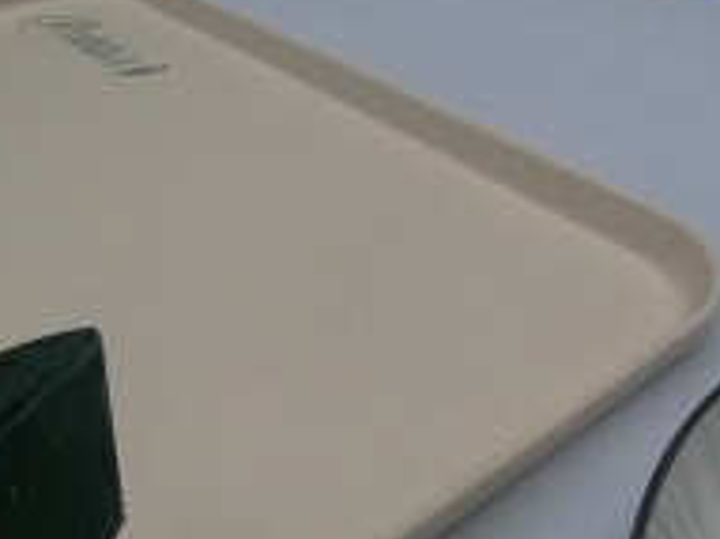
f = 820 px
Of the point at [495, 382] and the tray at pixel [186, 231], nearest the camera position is the point at [495, 382].
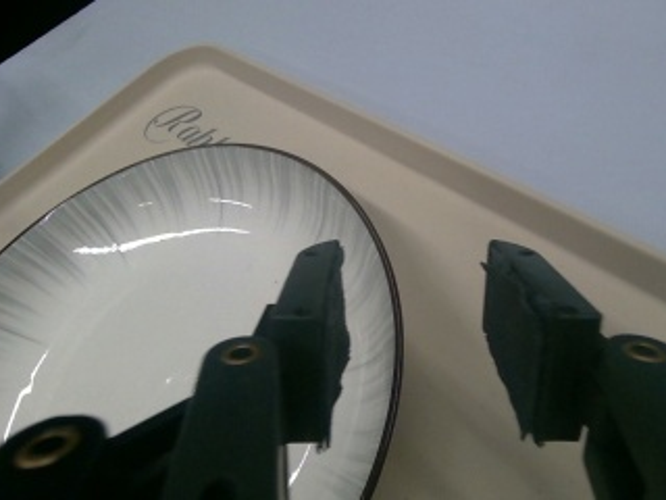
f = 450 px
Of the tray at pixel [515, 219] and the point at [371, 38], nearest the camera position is the tray at pixel [515, 219].
